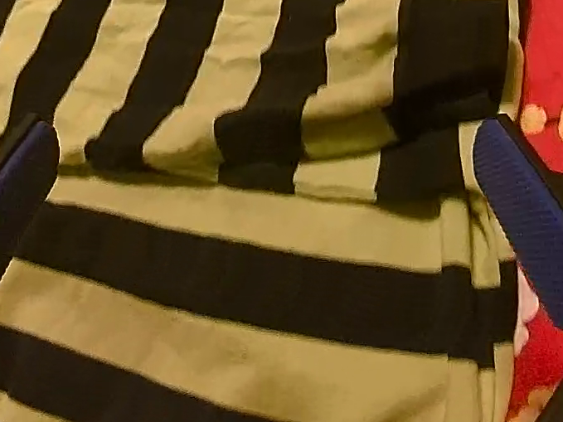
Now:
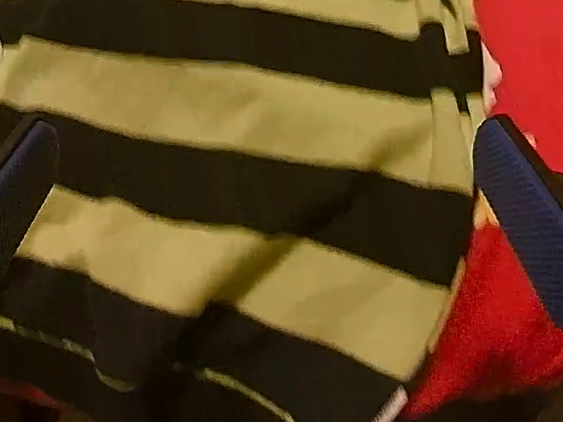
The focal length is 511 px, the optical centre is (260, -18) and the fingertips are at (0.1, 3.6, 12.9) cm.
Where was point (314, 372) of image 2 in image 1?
out of view
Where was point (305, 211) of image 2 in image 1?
out of view
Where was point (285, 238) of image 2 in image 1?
out of view
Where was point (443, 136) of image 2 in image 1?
[457, 406]
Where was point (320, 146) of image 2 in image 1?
[320, 411]
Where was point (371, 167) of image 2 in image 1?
out of view
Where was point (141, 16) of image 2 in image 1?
[125, 246]
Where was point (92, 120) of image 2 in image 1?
[83, 350]
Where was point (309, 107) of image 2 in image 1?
[308, 368]
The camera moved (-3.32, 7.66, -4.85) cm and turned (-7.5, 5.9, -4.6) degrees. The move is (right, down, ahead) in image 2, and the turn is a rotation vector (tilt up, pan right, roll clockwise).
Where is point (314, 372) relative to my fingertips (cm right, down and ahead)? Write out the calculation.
Match in image 1: out of view, so can't triangulate
Depth by eye ~ 16.5 cm
Right of the camera ~ 2.2 cm
Down from the camera ~ 16.1 cm
From the fingertips = (right, down, depth) - fingertips = (2.2, 16.1, 16.5) - (0.1, 3.6, 12.9) = (2.1, 12.5, 3.6) cm
Between the fingers? no
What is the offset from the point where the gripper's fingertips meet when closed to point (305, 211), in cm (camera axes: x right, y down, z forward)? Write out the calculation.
Match in image 1: out of view, so can't triangulate
Depth by eye ~ 20.0 cm
Right of the camera ~ 1.9 cm
Down from the camera ~ 9.7 cm
From the fingertips = (right, down, depth) - fingertips = (1.9, 9.7, 20.0) - (0.1, 3.6, 12.9) = (1.8, 6.1, 7.1) cm
Between the fingers? no
